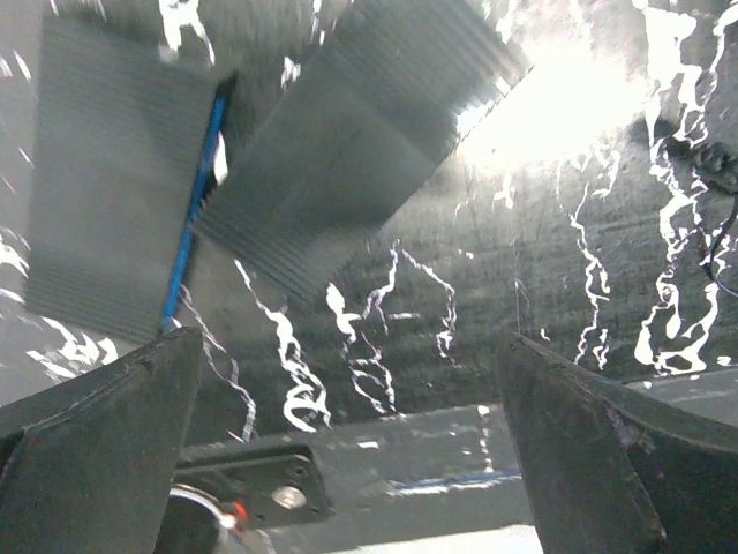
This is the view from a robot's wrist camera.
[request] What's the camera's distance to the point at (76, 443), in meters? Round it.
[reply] Approximately 0.08 m
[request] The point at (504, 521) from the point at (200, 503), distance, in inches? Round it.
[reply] Approximately 8 in
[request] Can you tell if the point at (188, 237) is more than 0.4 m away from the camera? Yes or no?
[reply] No
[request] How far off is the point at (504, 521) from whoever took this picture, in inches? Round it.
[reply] Approximately 14 in
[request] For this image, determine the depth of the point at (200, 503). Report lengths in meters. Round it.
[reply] Approximately 0.32 m
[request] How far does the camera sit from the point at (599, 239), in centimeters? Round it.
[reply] Approximately 25 cm
